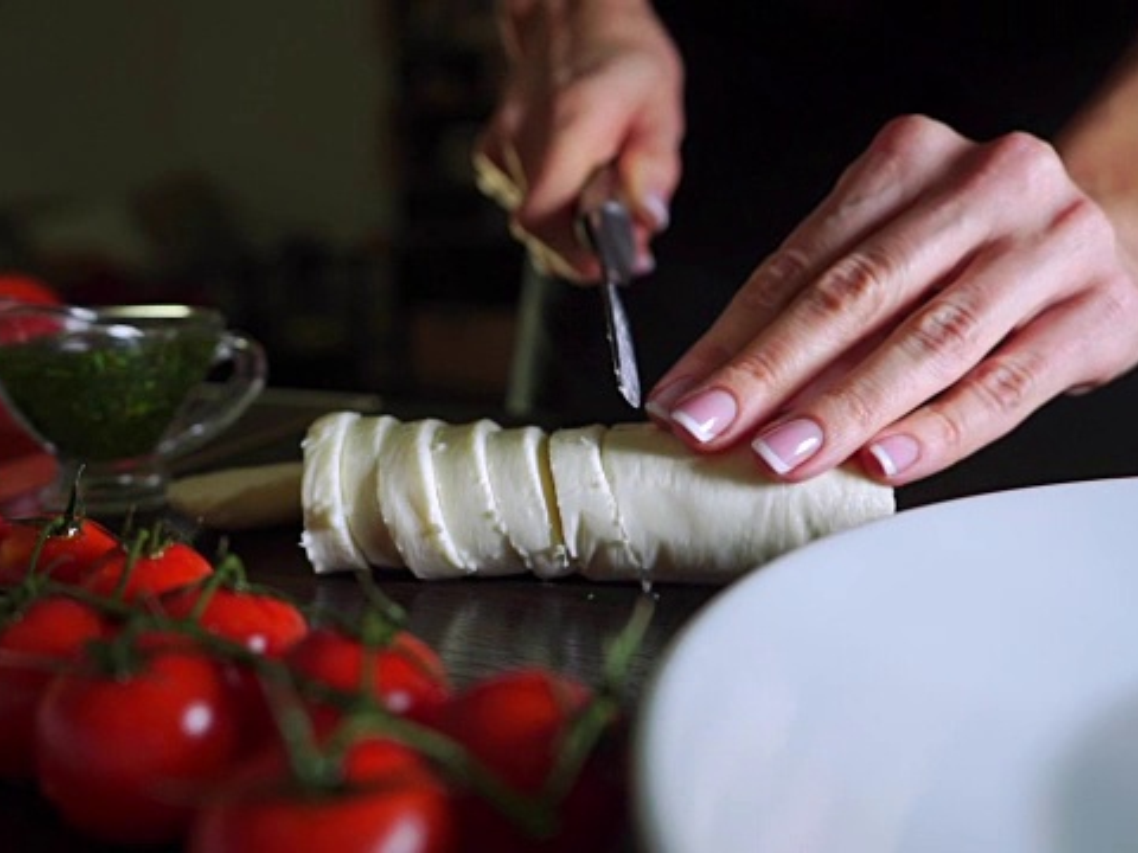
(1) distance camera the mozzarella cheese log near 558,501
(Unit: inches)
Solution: About 27.2 inches
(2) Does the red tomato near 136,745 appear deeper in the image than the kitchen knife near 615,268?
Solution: No
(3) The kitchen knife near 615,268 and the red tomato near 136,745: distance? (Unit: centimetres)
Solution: About 34.6 centimetres
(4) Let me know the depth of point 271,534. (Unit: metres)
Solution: About 0.777 metres
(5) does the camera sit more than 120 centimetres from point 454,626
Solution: No
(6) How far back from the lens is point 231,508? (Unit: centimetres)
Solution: About 78.2 centimetres
